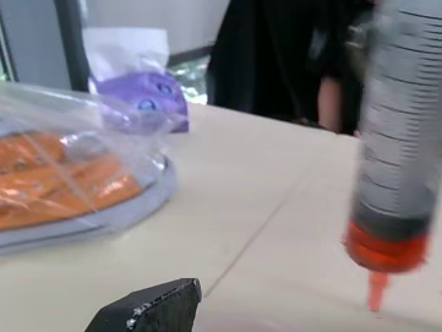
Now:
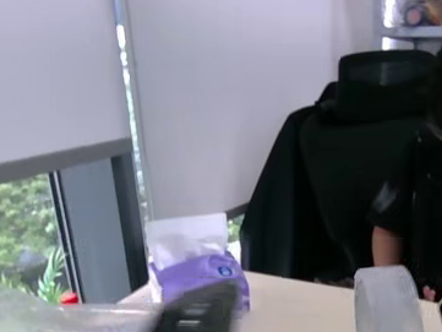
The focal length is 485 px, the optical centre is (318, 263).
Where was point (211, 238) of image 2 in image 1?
[150, 54]
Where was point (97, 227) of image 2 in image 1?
[39, 50]
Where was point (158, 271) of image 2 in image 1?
[98, 82]
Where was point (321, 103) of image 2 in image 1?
out of view
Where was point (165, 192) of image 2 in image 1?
[112, 20]
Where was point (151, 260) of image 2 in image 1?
[90, 70]
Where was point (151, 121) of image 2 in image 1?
out of view
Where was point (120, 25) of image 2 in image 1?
out of view
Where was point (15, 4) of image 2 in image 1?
out of view
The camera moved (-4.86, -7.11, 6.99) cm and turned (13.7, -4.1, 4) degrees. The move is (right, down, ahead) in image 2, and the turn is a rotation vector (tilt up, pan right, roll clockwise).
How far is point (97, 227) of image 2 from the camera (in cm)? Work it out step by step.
Same point in image 1: (39, 50)
Lens distortion: too large to triangulate
Depth by eye ≈ 95.9 cm
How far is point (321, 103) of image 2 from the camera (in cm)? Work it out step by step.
Same point in image 1: out of view, so can't triangulate
Depth by eye ≈ 113.0 cm
